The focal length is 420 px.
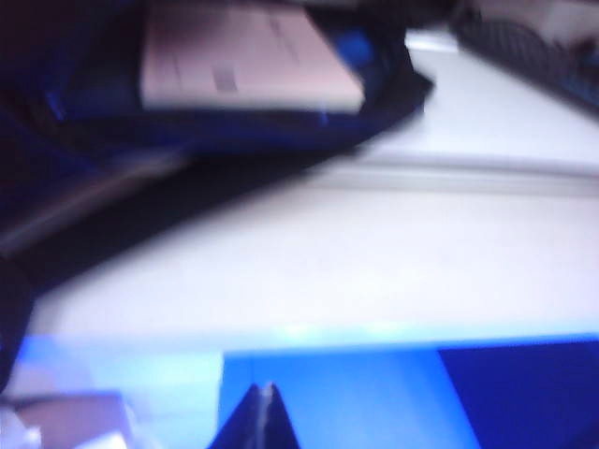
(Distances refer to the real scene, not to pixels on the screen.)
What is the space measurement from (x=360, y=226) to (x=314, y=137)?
96 millimetres

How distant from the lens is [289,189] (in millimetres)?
383

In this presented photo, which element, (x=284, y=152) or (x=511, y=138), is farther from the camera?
(x=511, y=138)

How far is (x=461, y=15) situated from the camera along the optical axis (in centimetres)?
66.9

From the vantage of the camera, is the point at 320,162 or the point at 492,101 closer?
the point at 320,162

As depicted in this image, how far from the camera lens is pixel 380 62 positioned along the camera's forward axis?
0.388 m

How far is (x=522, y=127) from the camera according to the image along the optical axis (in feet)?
1.463

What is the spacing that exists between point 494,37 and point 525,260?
15.09 inches

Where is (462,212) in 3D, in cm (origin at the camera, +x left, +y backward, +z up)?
(-14.7, -40.3, 1.2)

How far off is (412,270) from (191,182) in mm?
182

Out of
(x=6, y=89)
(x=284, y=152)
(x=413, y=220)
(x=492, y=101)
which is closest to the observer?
(x=6, y=89)

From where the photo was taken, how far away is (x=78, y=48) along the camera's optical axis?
238mm

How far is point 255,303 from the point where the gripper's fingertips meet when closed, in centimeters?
18.8

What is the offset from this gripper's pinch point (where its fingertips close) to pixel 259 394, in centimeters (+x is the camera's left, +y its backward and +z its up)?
(0.1, 0.4, 0.2)

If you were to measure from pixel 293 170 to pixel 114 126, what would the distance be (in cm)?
13.3

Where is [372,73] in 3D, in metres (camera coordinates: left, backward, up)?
(-0.056, -0.371, 0.133)

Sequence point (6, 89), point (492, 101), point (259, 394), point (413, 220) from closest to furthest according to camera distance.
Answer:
1. point (259, 394)
2. point (6, 89)
3. point (413, 220)
4. point (492, 101)

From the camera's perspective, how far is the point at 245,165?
0.321 m

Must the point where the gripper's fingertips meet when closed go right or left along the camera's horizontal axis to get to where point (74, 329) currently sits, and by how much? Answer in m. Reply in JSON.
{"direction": "left", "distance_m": 0.124}

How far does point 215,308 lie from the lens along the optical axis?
272 mm

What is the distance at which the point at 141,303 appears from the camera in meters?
0.265

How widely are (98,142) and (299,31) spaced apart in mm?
237

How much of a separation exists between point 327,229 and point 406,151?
10.6cm

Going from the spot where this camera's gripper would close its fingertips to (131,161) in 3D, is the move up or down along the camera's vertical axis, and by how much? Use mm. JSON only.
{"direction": "up", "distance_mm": 77}

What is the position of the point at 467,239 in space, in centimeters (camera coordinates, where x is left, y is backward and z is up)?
(-14.1, -37.4, -1.3)

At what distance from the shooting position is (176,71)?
30.8 centimetres

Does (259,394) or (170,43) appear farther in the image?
(170,43)
